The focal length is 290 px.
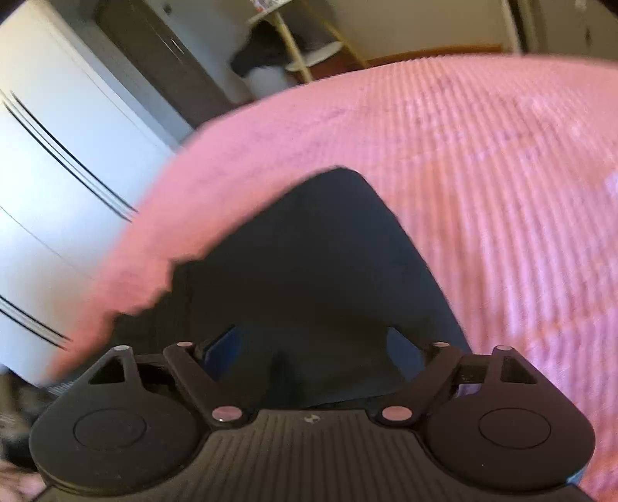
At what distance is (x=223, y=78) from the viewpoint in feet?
7.163

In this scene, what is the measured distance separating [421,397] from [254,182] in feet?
1.204

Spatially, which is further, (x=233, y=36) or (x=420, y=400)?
(x=233, y=36)

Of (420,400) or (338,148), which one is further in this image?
(338,148)

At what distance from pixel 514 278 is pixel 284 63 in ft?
6.538

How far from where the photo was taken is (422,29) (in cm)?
120.5

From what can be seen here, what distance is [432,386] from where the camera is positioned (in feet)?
0.217

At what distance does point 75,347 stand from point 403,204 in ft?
2.554

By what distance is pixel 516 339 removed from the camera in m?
0.136

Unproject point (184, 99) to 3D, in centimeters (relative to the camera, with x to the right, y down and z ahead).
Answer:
(-136.9, -173.6, 247.5)

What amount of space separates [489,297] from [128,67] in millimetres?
3498

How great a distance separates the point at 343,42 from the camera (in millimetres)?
1445

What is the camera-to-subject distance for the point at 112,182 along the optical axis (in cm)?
124.8

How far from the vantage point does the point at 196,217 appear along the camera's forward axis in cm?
43.0

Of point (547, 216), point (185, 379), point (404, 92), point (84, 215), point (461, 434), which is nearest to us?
point (461, 434)

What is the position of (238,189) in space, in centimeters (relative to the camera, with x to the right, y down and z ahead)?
(-10.9, -10.7, 39.9)

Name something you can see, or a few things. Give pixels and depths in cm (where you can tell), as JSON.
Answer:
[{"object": "dark fabric", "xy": [321, 263]}, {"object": "pink ribbed bedspread", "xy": [502, 193], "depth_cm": 18.3}]

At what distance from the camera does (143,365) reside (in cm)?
7.4
